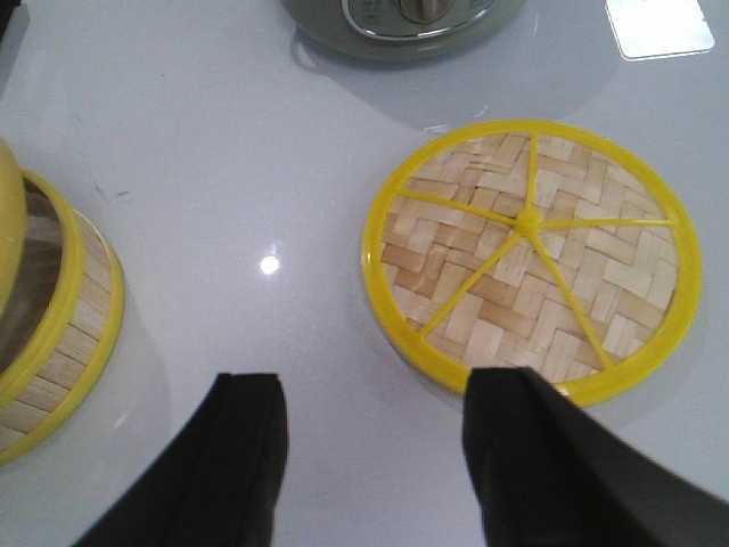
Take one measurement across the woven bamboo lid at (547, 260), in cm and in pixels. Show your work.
Actual size ~ 21.9 cm
Edges: (363, 243), (700, 275)
Size in pixels = sqrt((700 - 363)**2 + (275 - 243)**2) = 339 px
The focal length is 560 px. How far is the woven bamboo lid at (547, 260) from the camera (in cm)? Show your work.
Distance = focal length * actual size / size in pixels = 560 * 21.9 / 339 = 36.2 cm
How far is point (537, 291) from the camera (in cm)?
35.2
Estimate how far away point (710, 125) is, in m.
0.437
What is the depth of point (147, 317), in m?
0.416
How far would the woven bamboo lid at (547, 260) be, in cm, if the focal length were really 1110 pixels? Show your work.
Distance = focal length * actual size / size in pixels = 1110 * 21.9 / 339 = 71.7 cm
